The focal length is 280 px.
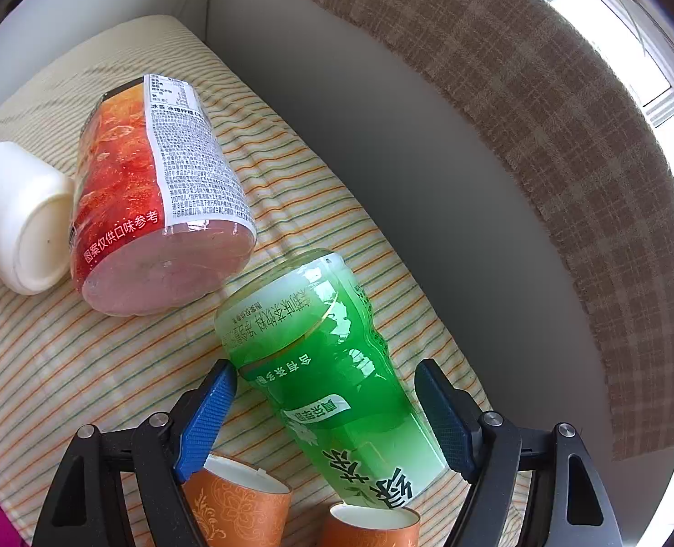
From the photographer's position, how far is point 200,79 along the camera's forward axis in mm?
185

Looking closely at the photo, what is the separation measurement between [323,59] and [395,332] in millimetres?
283

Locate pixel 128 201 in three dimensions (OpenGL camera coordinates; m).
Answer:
(-0.064, 0.024, -0.067)

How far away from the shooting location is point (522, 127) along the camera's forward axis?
151 millimetres

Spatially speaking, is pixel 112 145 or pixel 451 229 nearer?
pixel 112 145

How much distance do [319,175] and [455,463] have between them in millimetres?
186

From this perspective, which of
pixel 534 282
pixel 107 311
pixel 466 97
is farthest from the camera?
pixel 534 282

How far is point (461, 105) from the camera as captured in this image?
0.18 meters

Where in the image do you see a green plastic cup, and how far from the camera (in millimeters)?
[332, 372], 96 millimeters

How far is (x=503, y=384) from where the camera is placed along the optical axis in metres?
0.30

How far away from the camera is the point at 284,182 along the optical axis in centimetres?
17.9

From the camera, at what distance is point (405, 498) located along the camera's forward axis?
92mm

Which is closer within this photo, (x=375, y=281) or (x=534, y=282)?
(x=375, y=281)

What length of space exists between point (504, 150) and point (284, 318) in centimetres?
20.0

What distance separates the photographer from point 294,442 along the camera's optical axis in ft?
0.45

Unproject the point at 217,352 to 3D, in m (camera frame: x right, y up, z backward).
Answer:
(-0.065, -0.042, -0.137)

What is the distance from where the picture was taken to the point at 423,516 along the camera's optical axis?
0.462 feet

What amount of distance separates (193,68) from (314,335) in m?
0.27
